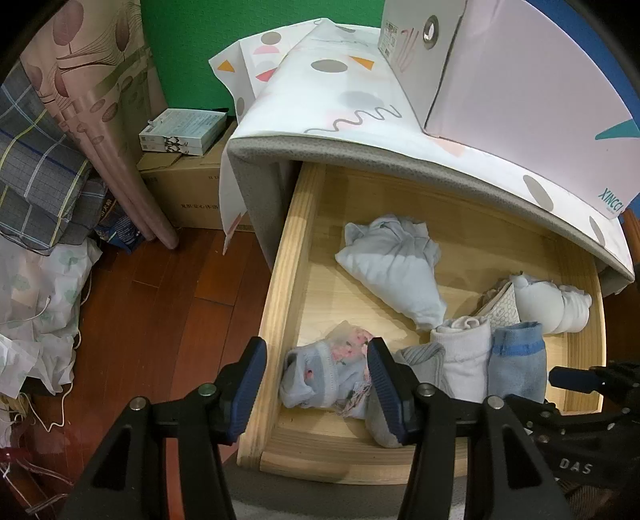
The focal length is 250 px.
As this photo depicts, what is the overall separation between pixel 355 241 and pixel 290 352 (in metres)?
0.117

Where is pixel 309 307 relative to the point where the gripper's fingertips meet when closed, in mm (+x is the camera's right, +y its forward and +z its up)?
(-6, 94, 5)

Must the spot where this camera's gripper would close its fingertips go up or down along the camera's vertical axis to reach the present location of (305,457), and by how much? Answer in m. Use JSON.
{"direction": "down", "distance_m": 0.077}

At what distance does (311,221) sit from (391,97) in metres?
0.120

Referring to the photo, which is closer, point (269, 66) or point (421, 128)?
point (421, 128)

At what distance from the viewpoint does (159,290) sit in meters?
0.560

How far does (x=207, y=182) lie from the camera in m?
0.443

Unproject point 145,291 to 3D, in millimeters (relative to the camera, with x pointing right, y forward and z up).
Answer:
(-467, 557, -46)

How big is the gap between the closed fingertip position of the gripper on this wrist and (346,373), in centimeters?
5.8

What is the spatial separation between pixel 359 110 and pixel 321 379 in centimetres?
18.1

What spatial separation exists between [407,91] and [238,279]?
1.742 ft

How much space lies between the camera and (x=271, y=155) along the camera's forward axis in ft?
0.404

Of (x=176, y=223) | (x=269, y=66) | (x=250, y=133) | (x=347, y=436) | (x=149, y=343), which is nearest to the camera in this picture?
(x=250, y=133)

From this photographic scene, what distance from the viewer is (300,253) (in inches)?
6.55

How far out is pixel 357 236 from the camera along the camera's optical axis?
227 millimetres

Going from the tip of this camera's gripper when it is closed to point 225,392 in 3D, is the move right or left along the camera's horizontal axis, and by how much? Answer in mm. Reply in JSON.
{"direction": "left", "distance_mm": 31}

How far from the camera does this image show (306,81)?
141 mm

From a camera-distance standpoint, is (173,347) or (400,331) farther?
(173,347)

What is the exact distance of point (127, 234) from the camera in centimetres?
55.3

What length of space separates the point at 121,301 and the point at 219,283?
33.3 cm

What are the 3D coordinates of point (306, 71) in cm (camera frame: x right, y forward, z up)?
(-0.8, 15.0, 16.7)

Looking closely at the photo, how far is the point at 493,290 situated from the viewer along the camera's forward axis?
0.206 metres

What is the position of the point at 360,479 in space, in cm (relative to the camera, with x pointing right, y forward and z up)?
(2.7, 11.0, -12.5)

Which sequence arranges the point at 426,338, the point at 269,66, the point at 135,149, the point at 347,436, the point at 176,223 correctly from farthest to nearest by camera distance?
the point at 176,223
the point at 135,149
the point at 269,66
the point at 426,338
the point at 347,436

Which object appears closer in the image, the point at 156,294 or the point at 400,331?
the point at 400,331

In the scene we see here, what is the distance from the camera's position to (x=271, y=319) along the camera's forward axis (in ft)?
0.478

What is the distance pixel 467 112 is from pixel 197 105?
0.599 meters
